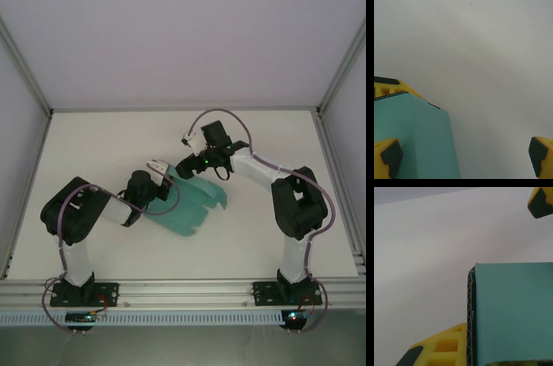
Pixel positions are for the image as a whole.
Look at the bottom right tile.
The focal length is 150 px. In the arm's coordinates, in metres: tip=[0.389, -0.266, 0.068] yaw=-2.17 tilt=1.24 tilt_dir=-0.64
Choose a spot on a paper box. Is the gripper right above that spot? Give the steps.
Paper box: pixel (530, 313)
Spot straight below the gripper: (472, 330)
Error right in the image ≈ 0.024 m
Error up in the image ≈ -0.005 m (as if seen from straight overhead; perspective puts the point's pixel above the landing spot)
Image right, in the arm's axes = (cos(yaw), sin(yaw)) = (cos(-2.17), sin(-2.17)) = (-0.564, -0.826)
Image up, in the arm's axes = (-sin(yaw), cos(yaw)) = (0.826, -0.564)
Move = error right * image right + error up * image up = 0.024 * (-0.564, -0.826) + (-0.005) * (0.826, -0.564) = (-0.018, -0.017) m
Goal = tip + move = (0.389, -0.266) + (-0.018, -0.017) = (0.371, -0.283) m
Length of the move = sqrt((-0.018)^2 + (-0.017)^2) = 0.025 m
Lined up (within 0.02 m)? 0.025 >= 0.02, so no
